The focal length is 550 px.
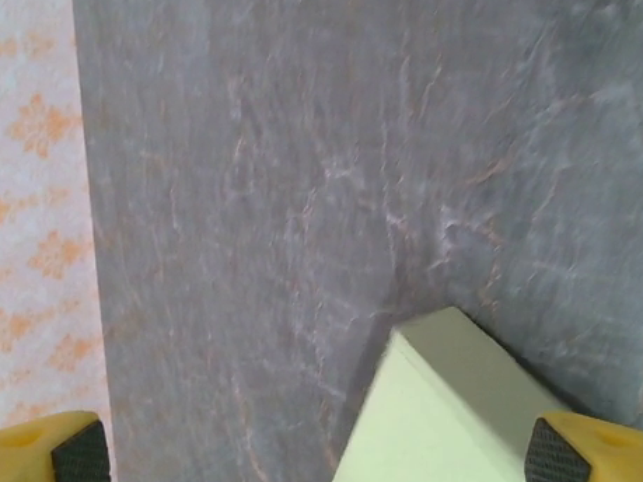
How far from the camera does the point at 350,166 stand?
0.28 metres

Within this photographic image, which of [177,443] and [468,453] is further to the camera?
[177,443]

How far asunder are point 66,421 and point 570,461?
7.5cm

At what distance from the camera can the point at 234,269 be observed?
1.278 feet

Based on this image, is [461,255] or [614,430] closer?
[614,430]

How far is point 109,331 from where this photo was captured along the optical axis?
619 millimetres

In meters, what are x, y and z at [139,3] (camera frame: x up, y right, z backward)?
(0.163, -0.125, -0.368)

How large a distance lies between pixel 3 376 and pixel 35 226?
184 mm

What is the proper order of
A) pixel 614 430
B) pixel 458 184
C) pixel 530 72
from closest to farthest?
pixel 614 430 → pixel 530 72 → pixel 458 184

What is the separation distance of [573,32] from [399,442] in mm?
182

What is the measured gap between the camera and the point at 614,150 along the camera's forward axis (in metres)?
0.19

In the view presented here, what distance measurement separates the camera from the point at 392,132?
25.4cm

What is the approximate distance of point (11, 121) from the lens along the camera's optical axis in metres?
0.45

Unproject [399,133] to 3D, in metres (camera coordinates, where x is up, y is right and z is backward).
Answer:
(0.049, 0.036, -0.252)

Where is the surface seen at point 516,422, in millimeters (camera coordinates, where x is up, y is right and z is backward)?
(-71, 76, -215)

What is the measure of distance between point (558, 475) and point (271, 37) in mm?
260

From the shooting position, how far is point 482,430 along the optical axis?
0.692 ft

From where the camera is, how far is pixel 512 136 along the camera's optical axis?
8.46 inches

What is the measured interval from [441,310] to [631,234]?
8.9 centimetres

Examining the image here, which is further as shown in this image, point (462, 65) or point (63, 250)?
point (63, 250)

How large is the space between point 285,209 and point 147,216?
0.18 m

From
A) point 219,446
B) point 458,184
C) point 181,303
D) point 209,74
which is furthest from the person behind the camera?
point 219,446

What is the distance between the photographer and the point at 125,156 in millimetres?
453
